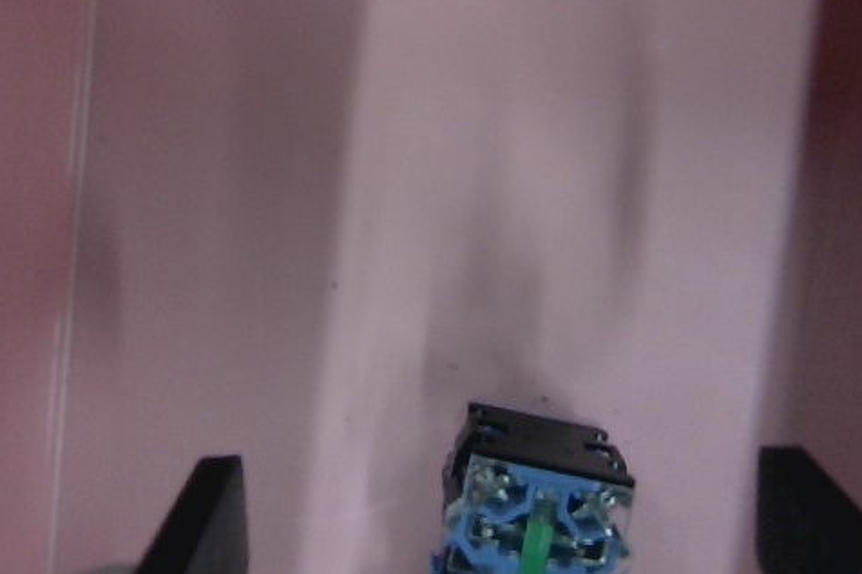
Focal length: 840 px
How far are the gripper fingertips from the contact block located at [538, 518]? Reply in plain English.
The straight-line distance between the gripper tips and the contact block located at [538, 518] is 1.4 cm.

